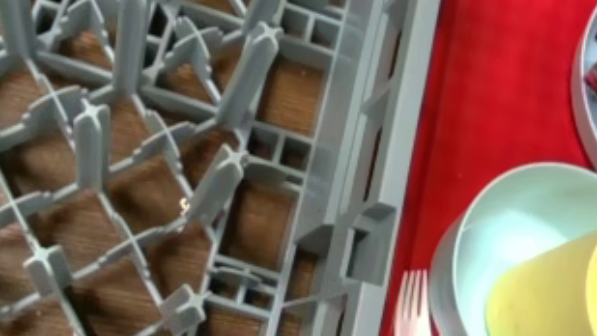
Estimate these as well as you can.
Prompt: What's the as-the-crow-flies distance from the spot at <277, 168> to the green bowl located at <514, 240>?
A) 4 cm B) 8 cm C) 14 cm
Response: C

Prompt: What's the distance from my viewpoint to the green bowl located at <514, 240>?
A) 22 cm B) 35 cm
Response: B

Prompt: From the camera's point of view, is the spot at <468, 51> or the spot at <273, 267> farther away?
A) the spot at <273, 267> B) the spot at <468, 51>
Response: B

